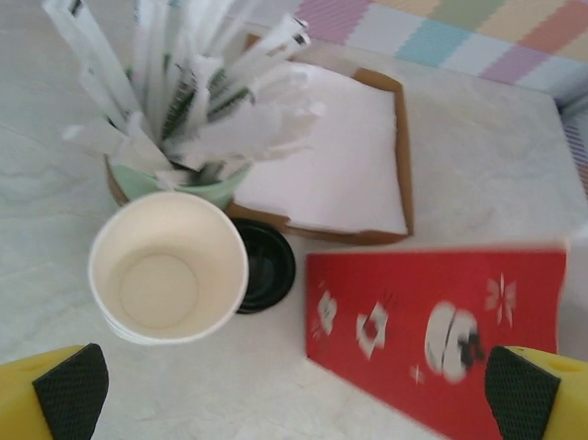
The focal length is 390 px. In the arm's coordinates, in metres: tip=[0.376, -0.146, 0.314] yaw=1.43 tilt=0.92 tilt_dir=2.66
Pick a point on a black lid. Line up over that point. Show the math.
Black lid: pixel (271, 258)
Going straight down, the gripper lands at: (162, 378)
Offset right in the image: about 0.091 m
Offset up in the image: about 0.113 m
Image right, in the arm's axes = (cos(yaw), sin(yaw)) = (cos(1.43), sin(1.43)) = (0.140, 0.990)
Image up, in the arm's axes = (-sin(yaw), cos(yaw)) = (-0.990, 0.140)
Move = offset right * image right + offset up * image up = 0.091 * (0.140, 0.990) + 0.113 * (-0.990, 0.140) = (-0.099, 0.106) m
Target = tip + move = (0.376, -0.146) + (-0.099, 0.106) = (0.277, -0.040) m
Length of the move = sqrt((-0.099)^2 + 0.106^2) = 0.145 m
Lined up to begin with (within 0.02 m)? 0.145 >= 0.02, so no
